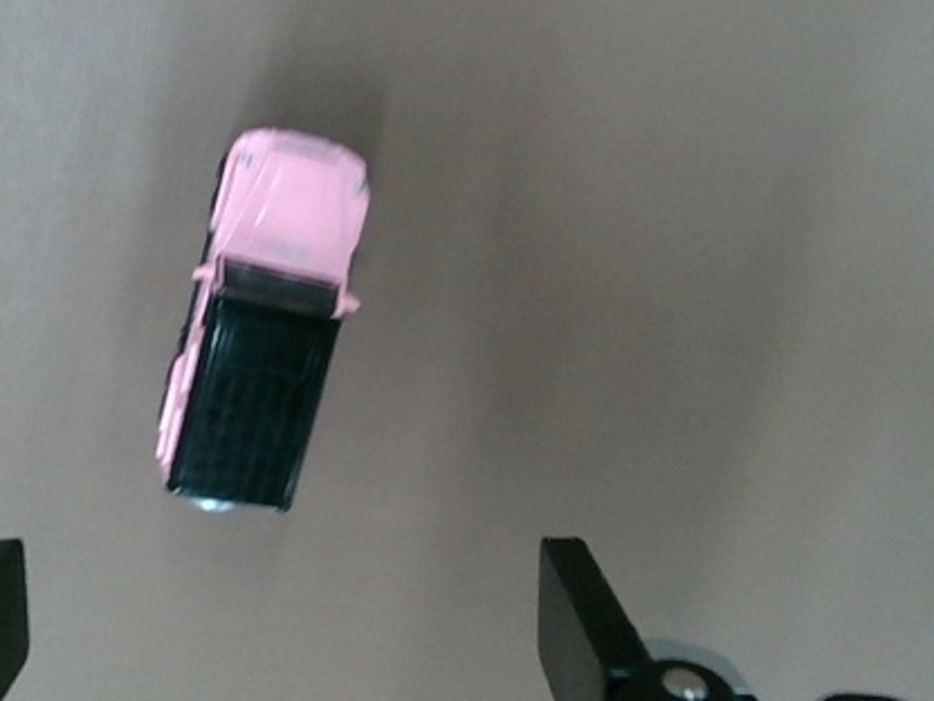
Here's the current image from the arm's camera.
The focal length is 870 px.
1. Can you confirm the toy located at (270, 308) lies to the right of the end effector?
No
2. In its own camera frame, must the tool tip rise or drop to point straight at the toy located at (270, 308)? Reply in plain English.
In the wrist camera image, pointing straight at the toy located at (270, 308) requires the gripper to move up.
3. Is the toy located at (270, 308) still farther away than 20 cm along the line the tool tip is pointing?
No
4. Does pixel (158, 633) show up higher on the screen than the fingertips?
No.
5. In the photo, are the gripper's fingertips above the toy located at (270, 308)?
No.
